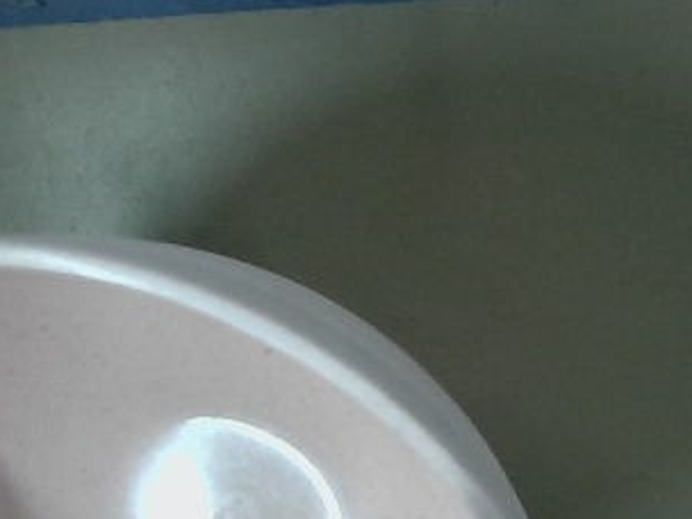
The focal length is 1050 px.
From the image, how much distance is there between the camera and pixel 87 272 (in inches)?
5.86

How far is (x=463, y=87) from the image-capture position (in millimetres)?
212

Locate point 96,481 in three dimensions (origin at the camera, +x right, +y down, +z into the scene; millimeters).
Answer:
(-51, 46, 225)

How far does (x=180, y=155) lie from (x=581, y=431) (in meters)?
0.104

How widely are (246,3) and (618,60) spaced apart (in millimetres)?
74

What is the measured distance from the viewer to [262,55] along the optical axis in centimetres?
22.1

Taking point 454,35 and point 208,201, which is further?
point 208,201

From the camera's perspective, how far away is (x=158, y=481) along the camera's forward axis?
0.225 m

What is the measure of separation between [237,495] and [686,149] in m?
0.116

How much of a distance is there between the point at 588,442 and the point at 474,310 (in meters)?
0.039

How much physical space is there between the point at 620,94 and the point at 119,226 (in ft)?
0.365

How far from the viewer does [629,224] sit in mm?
209

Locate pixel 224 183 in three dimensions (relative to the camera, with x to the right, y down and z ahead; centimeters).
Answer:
(-2.5, -1.6, 23.1)

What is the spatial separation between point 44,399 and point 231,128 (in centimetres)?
6.6

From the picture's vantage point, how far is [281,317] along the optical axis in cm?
14.8

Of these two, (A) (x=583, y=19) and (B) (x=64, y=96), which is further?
(B) (x=64, y=96)

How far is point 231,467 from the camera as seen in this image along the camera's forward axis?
221mm

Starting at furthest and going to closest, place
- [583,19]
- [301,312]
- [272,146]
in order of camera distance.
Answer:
[272,146] → [583,19] → [301,312]

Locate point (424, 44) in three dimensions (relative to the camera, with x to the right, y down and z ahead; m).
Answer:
(0.016, -0.042, 0.212)

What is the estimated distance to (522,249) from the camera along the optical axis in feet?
0.711

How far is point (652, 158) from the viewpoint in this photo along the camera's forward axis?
0.205 metres

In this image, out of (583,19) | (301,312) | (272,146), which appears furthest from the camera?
(272,146)

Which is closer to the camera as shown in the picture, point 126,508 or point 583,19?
point 583,19
